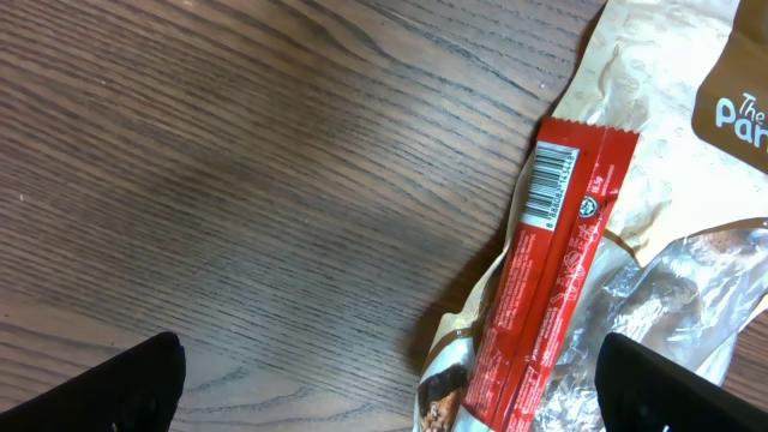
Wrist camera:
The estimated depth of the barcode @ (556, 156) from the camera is 0.149m.
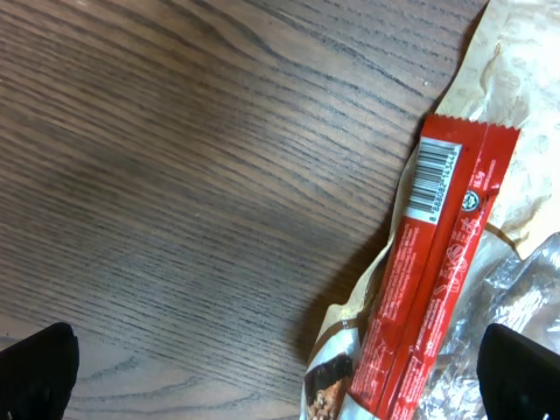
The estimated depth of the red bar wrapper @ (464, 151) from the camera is 0.145m.
